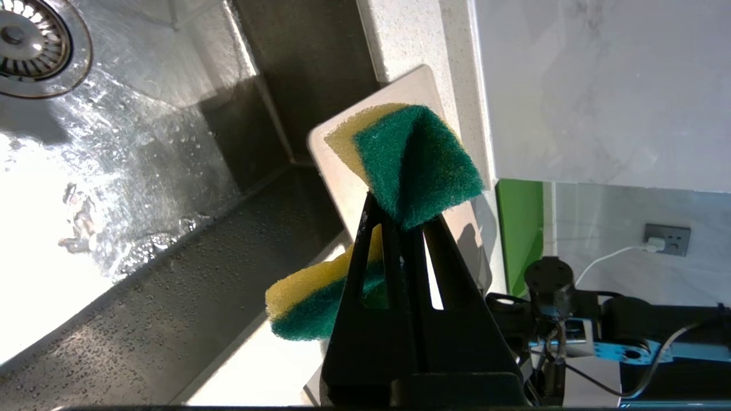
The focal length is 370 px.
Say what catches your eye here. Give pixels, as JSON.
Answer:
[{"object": "sponge", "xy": [417, 165]}]

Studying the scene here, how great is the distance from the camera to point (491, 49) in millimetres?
529

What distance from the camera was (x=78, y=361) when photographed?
0.356 metres

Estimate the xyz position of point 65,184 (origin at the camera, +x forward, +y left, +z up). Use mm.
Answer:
(390, 315, 29)

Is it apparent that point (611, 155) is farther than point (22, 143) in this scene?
Yes

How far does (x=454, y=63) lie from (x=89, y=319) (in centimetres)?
56.7

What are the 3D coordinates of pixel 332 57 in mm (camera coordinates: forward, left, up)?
(465, 41, 192)

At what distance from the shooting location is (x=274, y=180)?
57.7cm

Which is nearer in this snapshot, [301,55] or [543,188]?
[301,55]

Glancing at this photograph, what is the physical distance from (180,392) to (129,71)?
1.164 feet

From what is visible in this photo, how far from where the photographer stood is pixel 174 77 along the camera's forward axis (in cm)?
46.3

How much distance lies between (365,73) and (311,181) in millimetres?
184

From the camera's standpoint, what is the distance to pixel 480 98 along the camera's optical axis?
0.567m

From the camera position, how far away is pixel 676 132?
471 mm

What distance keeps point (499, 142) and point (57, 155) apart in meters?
0.585

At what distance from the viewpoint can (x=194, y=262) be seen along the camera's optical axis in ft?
1.476

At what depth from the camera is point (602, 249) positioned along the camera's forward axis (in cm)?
101.4

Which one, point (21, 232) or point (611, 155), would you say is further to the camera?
point (611, 155)
